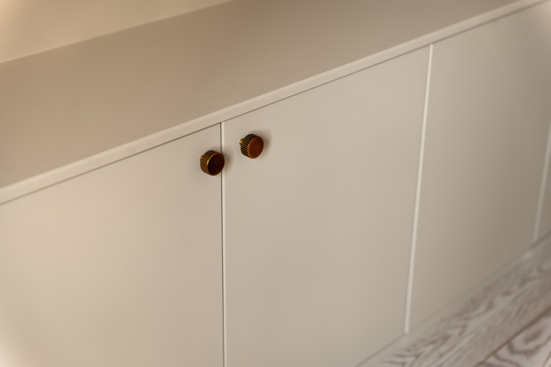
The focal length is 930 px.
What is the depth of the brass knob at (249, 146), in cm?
130.8
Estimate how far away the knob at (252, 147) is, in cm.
130.8
